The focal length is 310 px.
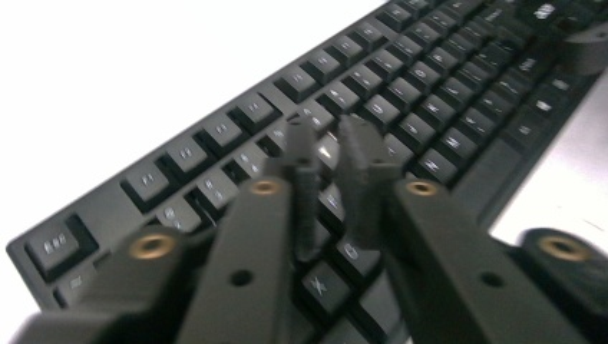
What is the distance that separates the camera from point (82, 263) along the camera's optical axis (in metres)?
0.113

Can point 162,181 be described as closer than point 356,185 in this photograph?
No

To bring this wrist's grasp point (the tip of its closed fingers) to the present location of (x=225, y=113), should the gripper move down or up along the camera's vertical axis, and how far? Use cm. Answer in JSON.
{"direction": "up", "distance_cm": 2.3}

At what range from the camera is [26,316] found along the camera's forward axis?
118mm

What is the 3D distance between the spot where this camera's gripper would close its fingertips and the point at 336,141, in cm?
4.2

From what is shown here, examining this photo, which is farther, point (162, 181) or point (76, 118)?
point (76, 118)

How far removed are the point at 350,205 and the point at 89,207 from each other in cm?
10.2

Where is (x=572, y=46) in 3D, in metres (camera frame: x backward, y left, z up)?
(-0.147, -0.128, 0.060)

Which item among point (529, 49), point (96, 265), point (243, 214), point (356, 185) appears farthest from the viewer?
point (529, 49)

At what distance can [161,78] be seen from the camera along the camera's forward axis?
179mm

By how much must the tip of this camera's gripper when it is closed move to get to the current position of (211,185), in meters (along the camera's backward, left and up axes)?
(-0.020, 0.043, -0.010)

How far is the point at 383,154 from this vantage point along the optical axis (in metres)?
0.090

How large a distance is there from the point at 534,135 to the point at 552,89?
0.130 ft

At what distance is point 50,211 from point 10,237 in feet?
0.055

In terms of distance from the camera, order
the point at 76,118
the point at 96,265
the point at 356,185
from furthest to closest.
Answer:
the point at 76,118 > the point at 96,265 > the point at 356,185

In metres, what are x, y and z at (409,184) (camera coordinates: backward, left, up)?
(-0.081, -0.027, -0.003)

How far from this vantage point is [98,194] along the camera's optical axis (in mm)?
125

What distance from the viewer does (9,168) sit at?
0.145m

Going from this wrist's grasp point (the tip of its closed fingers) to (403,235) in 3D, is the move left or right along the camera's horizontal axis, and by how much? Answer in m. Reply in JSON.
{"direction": "right", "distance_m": 0.019}

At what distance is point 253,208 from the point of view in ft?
0.232

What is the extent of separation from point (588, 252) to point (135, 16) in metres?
0.248

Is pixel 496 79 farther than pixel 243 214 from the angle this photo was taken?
Yes

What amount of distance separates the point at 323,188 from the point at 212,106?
0.277ft

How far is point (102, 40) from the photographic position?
18.9 centimetres

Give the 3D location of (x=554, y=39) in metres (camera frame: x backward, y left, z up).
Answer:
(-0.198, -0.160, 0.085)

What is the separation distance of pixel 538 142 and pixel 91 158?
0.740 feet

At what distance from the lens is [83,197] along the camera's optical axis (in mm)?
124
